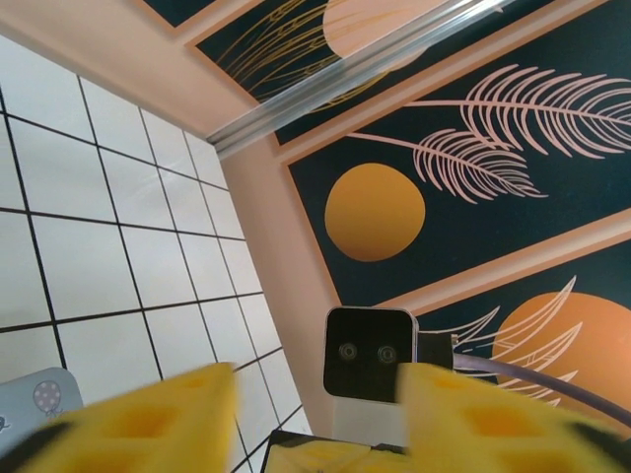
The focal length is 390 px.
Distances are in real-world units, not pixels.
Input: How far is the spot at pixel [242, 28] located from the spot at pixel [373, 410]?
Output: 541 mm
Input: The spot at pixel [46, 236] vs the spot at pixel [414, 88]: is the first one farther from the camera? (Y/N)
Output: N
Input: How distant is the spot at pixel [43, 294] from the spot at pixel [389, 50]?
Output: 641 mm
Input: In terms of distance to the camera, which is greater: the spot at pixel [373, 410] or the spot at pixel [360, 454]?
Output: the spot at pixel [373, 410]
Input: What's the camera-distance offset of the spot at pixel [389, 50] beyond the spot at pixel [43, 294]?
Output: 370 mm
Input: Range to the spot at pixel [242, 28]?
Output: 547 mm
